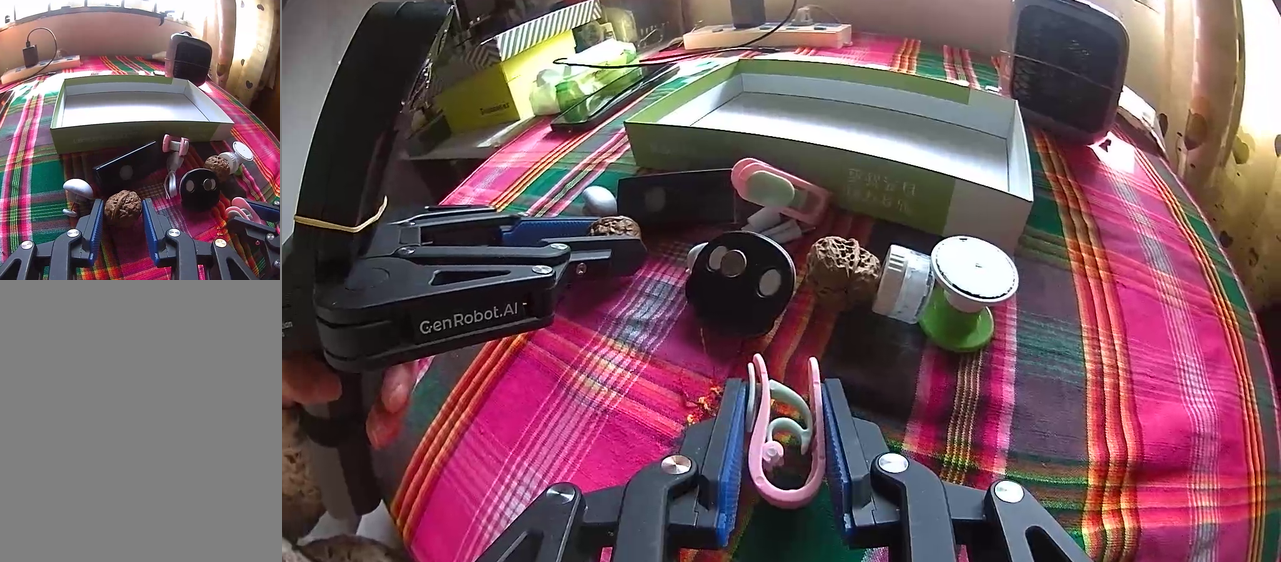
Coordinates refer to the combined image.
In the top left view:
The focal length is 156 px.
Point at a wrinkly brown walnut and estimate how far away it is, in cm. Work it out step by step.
Pixel: (122, 208)
Edges: (106, 218), (140, 199)
Apparent size = sqrt((140 - 106)**2 + (218 - 199)**2) = 39 px
Real size ~ 2.9 cm
Distance = focal length * real size / apparent size = 156 * 2.9 / 39 = 11.6 cm
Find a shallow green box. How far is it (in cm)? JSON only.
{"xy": [135, 137], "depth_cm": 16.8}
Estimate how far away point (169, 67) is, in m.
0.309
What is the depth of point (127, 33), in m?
0.456
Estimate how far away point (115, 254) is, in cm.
10.7
